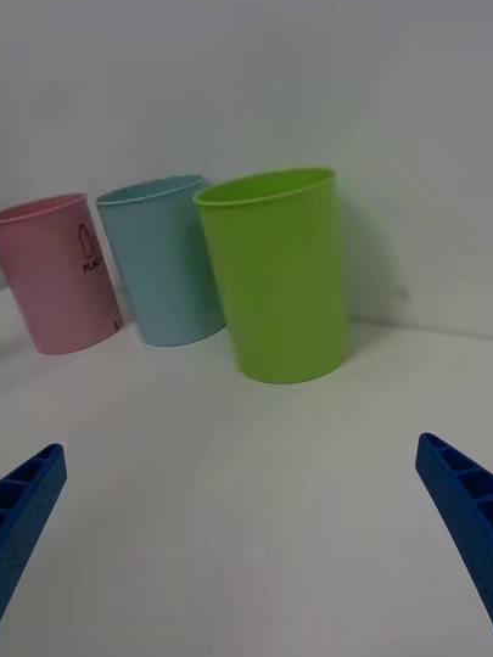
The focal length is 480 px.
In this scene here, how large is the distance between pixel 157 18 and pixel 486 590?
0.693m

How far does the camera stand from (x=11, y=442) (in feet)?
1.754

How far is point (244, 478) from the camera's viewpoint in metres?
0.426

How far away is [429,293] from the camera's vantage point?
0.573m

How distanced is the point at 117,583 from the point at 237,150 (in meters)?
0.515

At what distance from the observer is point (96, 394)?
23.44 inches

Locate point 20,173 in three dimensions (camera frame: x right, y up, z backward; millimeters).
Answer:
(-469, 322, -971)

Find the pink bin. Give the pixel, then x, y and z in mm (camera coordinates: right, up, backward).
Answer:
(54, 279), at (-271, 70, -667)

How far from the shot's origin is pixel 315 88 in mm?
529

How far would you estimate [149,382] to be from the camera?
60.2 cm

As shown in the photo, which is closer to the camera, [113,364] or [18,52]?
[113,364]

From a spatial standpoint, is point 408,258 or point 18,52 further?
point 18,52

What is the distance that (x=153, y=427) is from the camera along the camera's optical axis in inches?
20.28

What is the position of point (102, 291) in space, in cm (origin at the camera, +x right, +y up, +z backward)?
(-22.0, 5.7, -72.9)

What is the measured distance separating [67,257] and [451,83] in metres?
0.514

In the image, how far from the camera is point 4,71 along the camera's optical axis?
0.837 m

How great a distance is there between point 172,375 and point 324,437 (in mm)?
232
